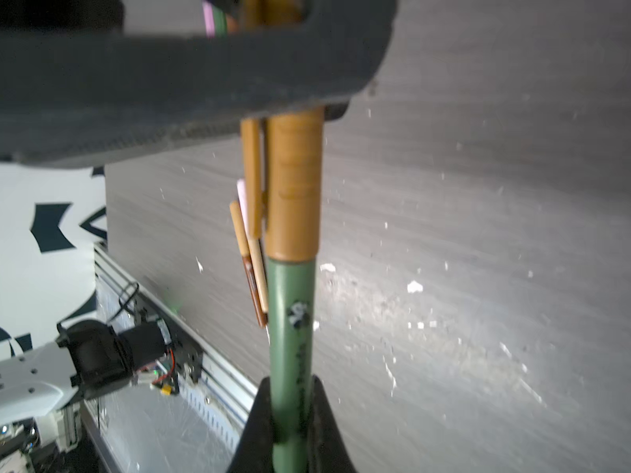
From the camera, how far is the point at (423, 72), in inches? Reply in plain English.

The point at (423, 72) lies at roughly 7.6 in from the camera.

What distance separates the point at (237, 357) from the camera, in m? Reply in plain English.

The z-distance from the camera to the point at (237, 357) is 0.346 m.

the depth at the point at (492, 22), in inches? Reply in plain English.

The depth of the point at (492, 22) is 6.8 in.

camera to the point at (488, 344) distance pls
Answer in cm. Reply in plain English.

The point at (488, 344) lies at roughly 19.3 cm from the camera.

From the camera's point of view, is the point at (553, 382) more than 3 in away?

Yep

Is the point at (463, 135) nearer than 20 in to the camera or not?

Yep

